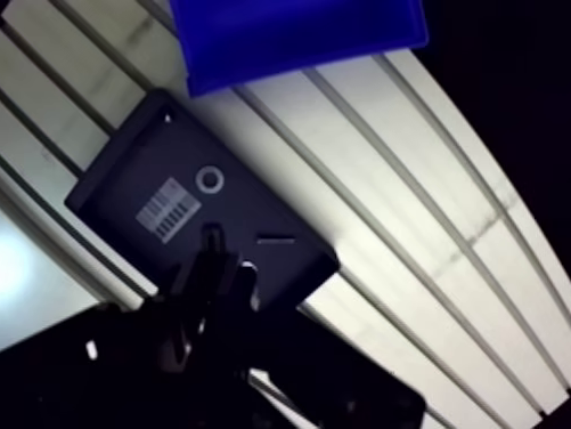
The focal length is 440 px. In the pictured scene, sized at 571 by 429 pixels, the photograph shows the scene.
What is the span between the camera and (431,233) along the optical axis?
0.388m

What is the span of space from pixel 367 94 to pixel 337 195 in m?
0.091

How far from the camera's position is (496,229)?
1.279 ft

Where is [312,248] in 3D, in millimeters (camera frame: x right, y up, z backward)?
(24, -29, -383)

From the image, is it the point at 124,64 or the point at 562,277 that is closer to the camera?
the point at 124,64

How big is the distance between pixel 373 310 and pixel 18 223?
1.161ft

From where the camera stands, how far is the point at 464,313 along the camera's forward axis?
419mm

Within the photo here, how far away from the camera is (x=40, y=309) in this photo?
1.270 feet

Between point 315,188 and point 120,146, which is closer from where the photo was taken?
point 120,146

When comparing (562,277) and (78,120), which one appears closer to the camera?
(78,120)

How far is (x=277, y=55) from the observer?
0.989ft

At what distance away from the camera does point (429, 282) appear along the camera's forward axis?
41.4cm

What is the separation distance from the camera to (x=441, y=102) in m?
0.349

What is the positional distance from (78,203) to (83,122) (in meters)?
0.070

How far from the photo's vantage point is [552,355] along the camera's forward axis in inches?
17.68

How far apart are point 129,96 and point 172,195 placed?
92 millimetres

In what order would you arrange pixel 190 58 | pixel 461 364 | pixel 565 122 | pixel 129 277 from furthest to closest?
pixel 565 122, pixel 461 364, pixel 129 277, pixel 190 58

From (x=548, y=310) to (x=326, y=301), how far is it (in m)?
0.264

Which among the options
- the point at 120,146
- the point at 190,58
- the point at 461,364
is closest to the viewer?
the point at 190,58

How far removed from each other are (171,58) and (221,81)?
70 mm

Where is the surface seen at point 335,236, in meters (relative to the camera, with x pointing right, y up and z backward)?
(0.044, -0.020, -0.386)

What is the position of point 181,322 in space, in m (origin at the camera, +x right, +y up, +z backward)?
(-0.033, -0.034, -0.134)

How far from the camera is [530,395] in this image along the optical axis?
478 millimetres
